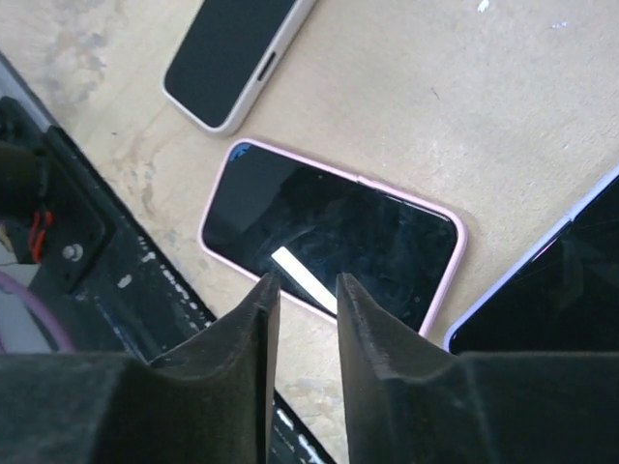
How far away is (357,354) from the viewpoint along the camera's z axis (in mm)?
87

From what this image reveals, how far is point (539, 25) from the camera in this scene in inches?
7.66

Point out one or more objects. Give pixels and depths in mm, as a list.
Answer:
- pink-cased phone (330, 232): 224 mm

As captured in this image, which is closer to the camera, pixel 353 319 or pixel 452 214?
pixel 353 319

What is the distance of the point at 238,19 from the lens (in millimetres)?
262

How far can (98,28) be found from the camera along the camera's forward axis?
34.6cm

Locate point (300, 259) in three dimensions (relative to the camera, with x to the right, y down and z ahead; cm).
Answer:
(-0.5, 1.5, 23.2)

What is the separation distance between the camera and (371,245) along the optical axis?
213 millimetres

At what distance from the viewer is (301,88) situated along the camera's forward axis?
25.1 cm

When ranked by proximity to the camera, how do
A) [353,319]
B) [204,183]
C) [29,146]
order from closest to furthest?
1. [353,319]
2. [204,183]
3. [29,146]

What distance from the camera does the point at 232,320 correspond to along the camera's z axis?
0.100 m

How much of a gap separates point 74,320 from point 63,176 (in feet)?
0.374

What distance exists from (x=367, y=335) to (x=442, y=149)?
0.486ft

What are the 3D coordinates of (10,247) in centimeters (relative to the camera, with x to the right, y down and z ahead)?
(-26.5, 1.4, 36.9)

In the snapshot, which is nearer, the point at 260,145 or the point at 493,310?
the point at 493,310

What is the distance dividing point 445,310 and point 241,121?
164 millimetres

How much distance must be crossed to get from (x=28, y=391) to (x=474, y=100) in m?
0.215

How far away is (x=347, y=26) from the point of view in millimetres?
240
